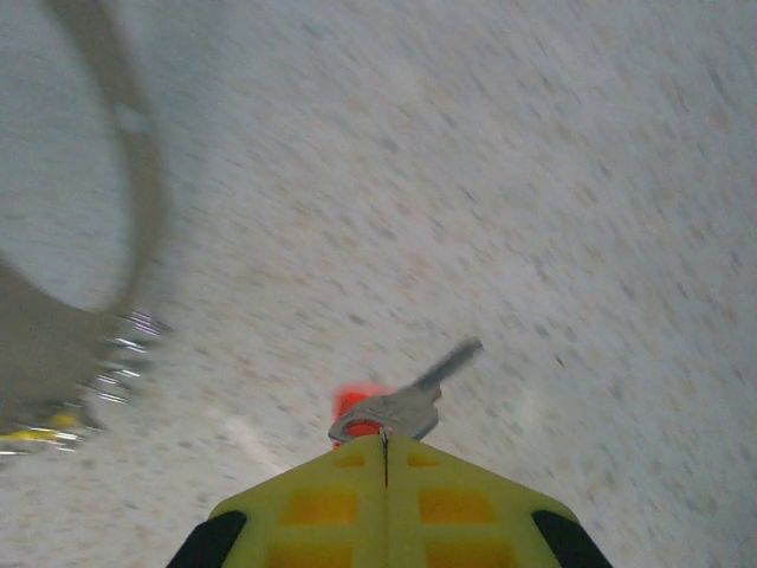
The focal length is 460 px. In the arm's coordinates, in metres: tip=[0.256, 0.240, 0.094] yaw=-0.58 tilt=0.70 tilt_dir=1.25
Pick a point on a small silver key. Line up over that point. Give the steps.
Small silver key: pixel (408, 413)
Spot straight below the gripper: (435, 428)
Gap right in the picture: about 0.000 m
Gap up in the picture: about 0.008 m
Picture right, in the arm's axes = (cos(yaw), sin(yaw)) = (cos(-0.58), sin(-0.58)) = (0.836, -0.548)
Picture up, in the arm's axes = (-sin(yaw), cos(yaw)) = (0.548, 0.836)
Move = gap right * picture right + gap up * picture up = 0.000 * (0.836, -0.548) + 0.008 * (0.548, 0.836) = (0.004, 0.007) m
Goal = tip + move = (0.256, 0.240) + (0.004, 0.007) = (0.260, 0.247) m
Distance to move = sqrt(0.004^2 + 0.007^2) = 0.008 m
Already lined up (within 0.02 m)? 0.008 < 0.02, so yes
